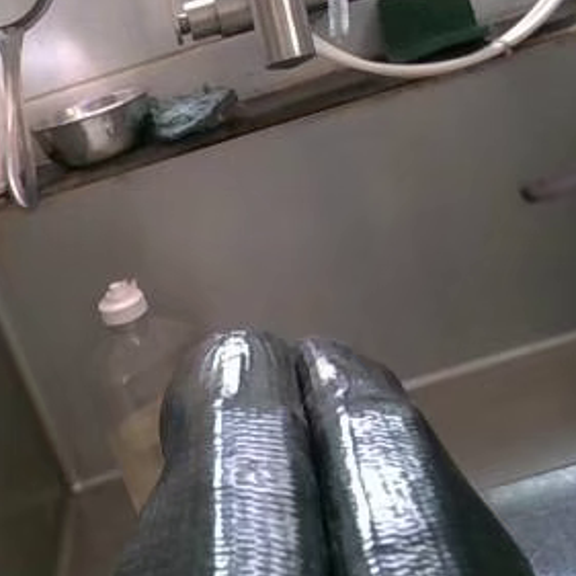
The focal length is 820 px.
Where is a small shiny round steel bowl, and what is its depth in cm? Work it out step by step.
Pixel: (101, 128)
Edge pixels: (46, 147), (147, 113)
Size in the image = √((147 − 46)² + (147 − 113)²) = 107 px
Actual size ≈ 7.1 cm
Depth = focal length × actual size / size in the image = 820 × 7.1 / 107 = 54.4 cm
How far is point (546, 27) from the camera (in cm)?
54.6
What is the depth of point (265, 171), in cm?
55.8
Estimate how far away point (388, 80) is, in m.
0.539
